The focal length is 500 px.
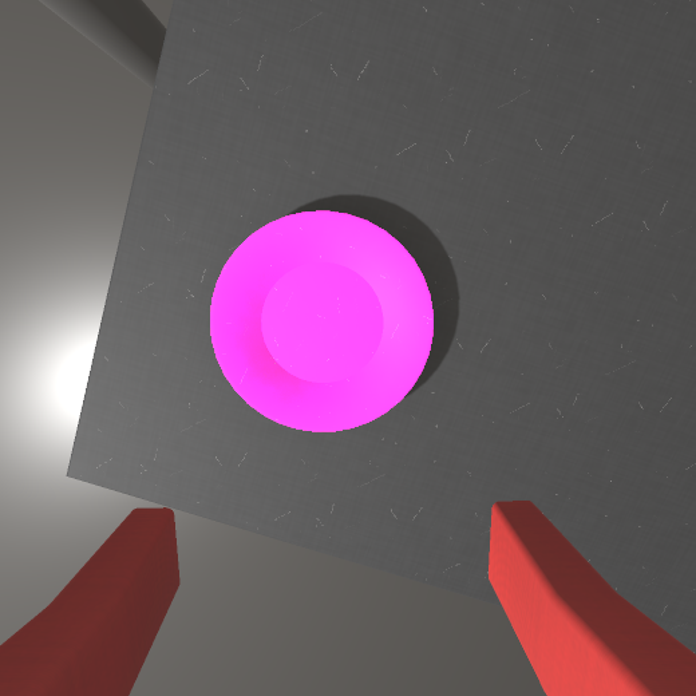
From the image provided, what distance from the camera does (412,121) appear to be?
0.37 m

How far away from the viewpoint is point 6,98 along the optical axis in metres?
1.10

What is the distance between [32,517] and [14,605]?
28.9 centimetres

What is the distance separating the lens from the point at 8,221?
1.15 meters

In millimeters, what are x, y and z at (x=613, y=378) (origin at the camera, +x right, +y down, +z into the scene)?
(217, 25, 412)

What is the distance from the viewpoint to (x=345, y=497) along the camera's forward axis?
0.43 metres

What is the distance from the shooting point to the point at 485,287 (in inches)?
15.59

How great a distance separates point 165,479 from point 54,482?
3.559 ft

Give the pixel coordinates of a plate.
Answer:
(321, 321)

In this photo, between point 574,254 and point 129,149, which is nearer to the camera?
point 574,254

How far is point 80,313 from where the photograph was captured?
1200mm

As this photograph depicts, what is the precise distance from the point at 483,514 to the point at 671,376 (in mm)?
191

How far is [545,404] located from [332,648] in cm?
128.9

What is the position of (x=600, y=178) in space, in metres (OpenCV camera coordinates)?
(0.189, -0.126, 0.379)

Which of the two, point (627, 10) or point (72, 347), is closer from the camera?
point (627, 10)

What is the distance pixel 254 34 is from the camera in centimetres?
35.7

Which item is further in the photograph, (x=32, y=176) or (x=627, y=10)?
(x=32, y=176)

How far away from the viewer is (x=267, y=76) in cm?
36.3
